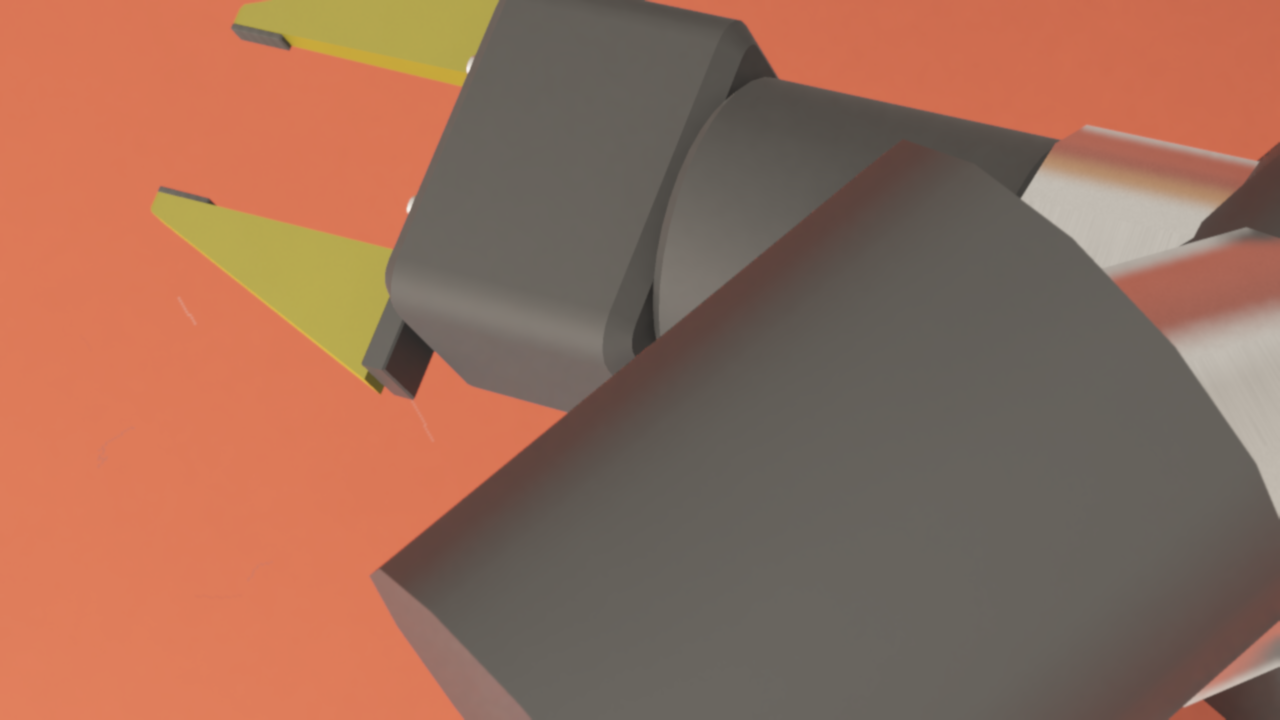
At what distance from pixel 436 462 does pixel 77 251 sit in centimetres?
11.9

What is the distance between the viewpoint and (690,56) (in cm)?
65.0

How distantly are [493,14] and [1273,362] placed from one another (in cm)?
21.1

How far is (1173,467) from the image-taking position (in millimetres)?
474

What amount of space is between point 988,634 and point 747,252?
0.172m

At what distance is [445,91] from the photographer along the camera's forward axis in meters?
0.895

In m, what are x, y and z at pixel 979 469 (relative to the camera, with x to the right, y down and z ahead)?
(0.051, 0.016, 0.467)

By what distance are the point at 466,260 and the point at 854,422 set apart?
7.66 inches

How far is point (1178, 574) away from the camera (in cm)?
47.9

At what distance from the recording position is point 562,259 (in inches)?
25.25

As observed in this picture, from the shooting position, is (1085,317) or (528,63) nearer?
(1085,317)

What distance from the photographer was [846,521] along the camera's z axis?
46.5cm

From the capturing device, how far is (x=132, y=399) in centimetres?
86.8

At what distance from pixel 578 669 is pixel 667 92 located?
216 mm

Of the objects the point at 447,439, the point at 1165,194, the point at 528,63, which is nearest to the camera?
the point at 1165,194

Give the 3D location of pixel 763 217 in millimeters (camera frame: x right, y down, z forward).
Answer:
(25, -28, 624)

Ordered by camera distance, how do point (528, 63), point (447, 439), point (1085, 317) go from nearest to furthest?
point (1085, 317)
point (528, 63)
point (447, 439)

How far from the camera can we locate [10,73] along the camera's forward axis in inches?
35.27

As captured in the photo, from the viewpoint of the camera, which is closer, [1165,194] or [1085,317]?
[1085,317]

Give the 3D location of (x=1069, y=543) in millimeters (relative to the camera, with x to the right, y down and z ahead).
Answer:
(64, 27, 470)

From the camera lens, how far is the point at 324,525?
0.857 meters

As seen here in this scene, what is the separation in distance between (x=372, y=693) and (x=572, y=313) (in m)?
0.237
